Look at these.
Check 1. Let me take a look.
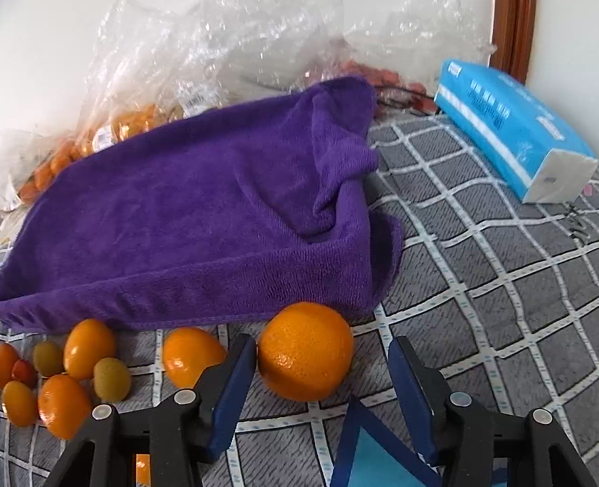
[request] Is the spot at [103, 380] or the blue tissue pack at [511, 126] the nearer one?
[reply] The spot at [103, 380].
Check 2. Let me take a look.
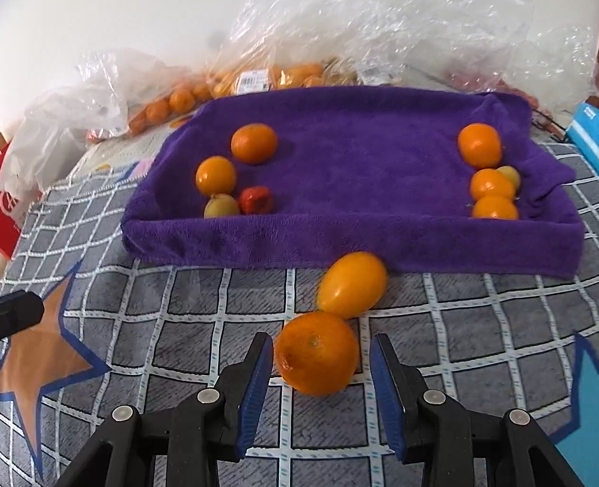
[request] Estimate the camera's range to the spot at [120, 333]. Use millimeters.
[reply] 166 mm.
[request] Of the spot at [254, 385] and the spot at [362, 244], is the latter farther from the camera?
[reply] Yep.
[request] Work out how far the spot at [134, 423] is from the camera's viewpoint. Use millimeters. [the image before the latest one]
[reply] 61 mm.
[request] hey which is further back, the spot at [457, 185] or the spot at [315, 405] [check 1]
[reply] The spot at [457, 185].
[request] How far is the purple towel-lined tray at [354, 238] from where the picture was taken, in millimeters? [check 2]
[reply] 159 mm.
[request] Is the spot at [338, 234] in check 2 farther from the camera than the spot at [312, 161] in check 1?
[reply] Nope.
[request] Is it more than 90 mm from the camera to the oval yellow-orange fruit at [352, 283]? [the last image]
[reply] Yep.
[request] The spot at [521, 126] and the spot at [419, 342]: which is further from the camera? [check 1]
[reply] The spot at [521, 126].
